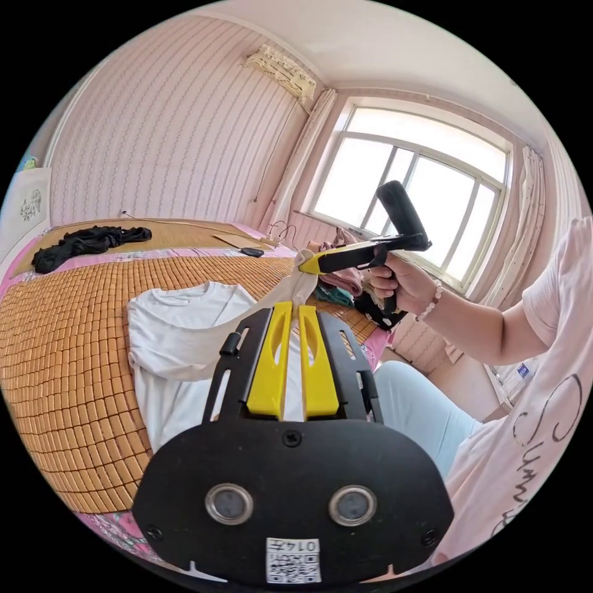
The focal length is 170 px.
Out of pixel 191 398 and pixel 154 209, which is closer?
pixel 191 398

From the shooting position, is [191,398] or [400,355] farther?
[400,355]

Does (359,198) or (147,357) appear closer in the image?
(147,357)

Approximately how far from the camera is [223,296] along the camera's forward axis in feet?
1.81

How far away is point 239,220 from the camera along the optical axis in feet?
5.96

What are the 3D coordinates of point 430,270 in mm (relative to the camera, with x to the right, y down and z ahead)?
(1188, -289, 1298)

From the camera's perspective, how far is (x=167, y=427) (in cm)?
18.2

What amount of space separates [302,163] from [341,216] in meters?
0.78

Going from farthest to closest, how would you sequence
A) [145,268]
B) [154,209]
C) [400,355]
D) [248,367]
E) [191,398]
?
[400,355] → [154,209] → [145,268] → [191,398] → [248,367]

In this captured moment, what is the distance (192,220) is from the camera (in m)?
1.36

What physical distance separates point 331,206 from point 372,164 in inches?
26.92

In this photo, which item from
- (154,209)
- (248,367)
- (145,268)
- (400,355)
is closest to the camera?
(248,367)

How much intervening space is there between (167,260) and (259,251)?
583mm

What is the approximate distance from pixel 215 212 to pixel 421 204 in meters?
2.05

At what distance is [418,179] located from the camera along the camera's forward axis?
1183 millimetres

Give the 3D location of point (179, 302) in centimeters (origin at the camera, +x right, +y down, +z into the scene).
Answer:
(-35.6, 0.1, 44.4)

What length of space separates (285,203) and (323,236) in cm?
61.4

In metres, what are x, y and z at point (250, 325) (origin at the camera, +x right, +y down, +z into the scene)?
(-0.028, 0.013, 0.097)

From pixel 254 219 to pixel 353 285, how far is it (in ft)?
5.63

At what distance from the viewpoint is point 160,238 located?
31.46 inches

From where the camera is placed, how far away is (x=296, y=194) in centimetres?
184.7

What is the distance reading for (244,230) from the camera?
156.0 centimetres

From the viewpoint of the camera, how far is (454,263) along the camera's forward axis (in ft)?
3.91
